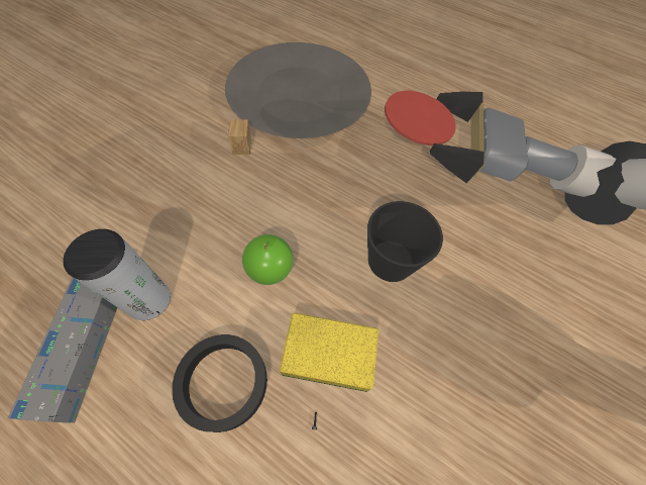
* **depth to the coaster @ (420,117):** 461 mm
* **the block @ (239,136) camera depth:** 520 mm
* **far object the plate @ (298,90) vs point (329,10):** point (329,10)
* **the sponge @ (330,352) distance to camera:** 380 mm
